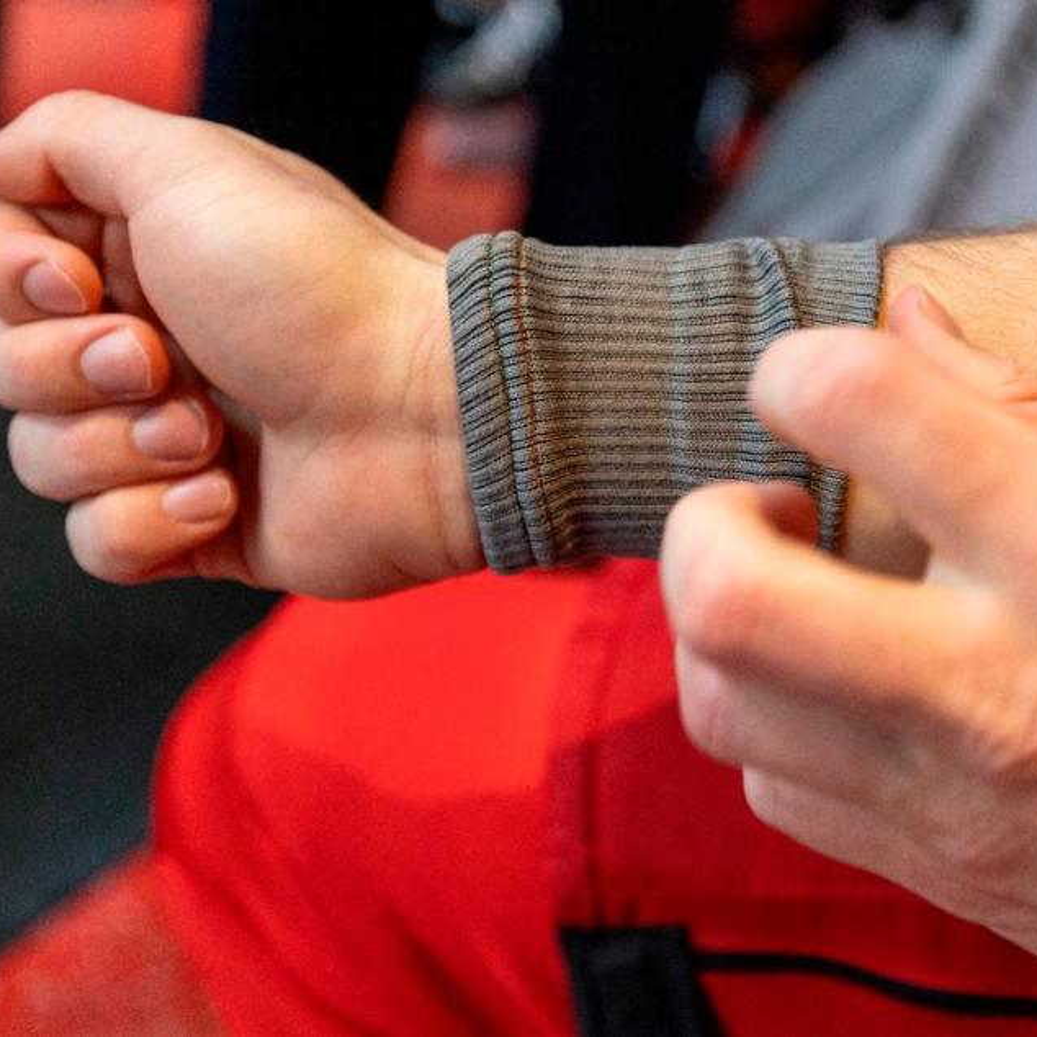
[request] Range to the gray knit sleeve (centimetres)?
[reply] 34.1
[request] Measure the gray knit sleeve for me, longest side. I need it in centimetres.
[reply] 8.6
